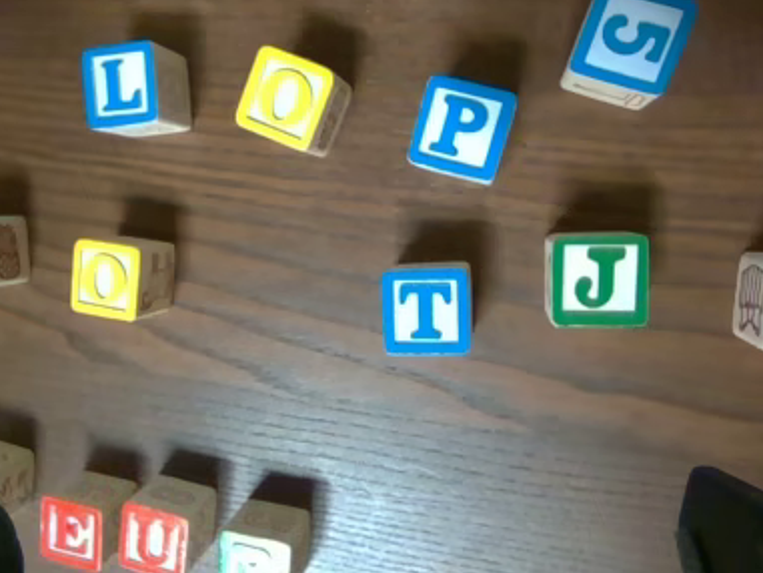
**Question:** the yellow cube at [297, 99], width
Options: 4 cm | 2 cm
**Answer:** 4 cm

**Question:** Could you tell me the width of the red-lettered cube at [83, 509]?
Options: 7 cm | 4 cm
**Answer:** 4 cm

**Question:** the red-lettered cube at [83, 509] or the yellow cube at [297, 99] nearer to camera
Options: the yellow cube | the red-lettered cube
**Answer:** the yellow cube

